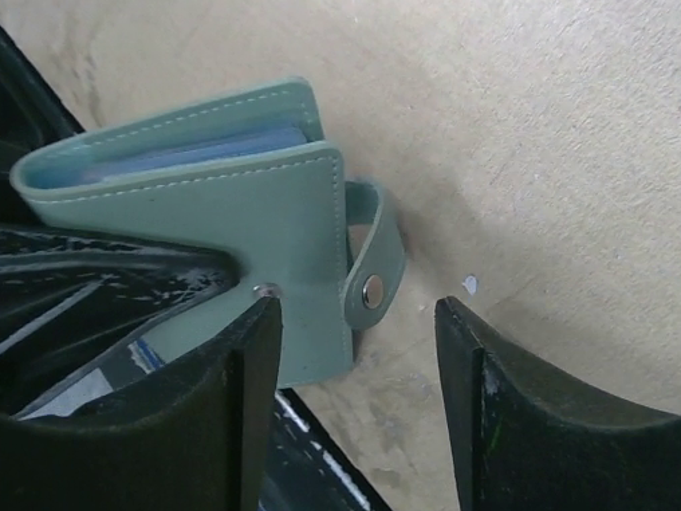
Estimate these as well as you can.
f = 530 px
The card holder at pixel (276, 204) is positioned to the gripper's left.
The card holder at pixel (276, 204) is at a depth of 0.14 m.
